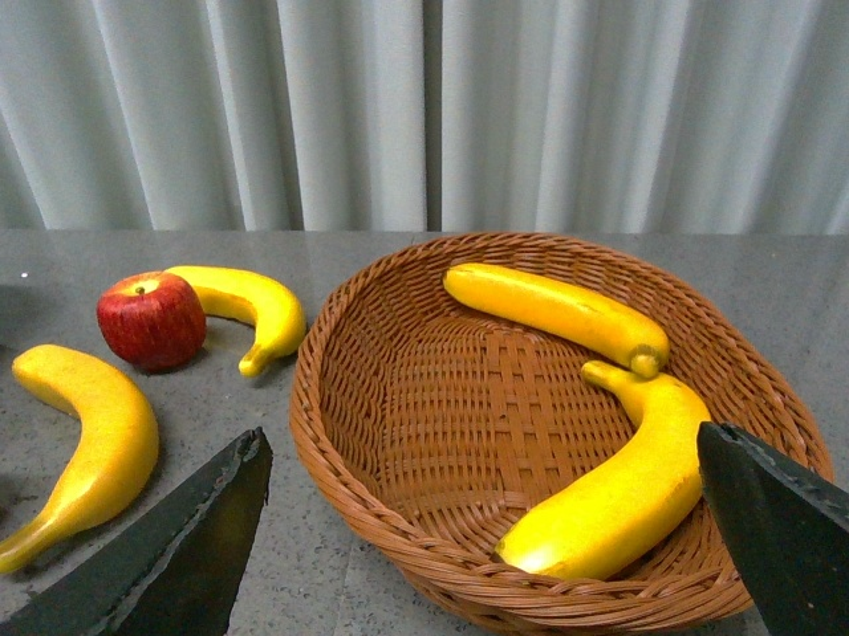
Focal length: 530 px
| lateral correction for the red apple at (151, 318) | Left. |
| TCP approach distance the red apple at (151, 318) | 24.3 centimetres. |
| remaining stroke from the fingertips to the banana basket at (441, 416) | 18.2 centimetres. |
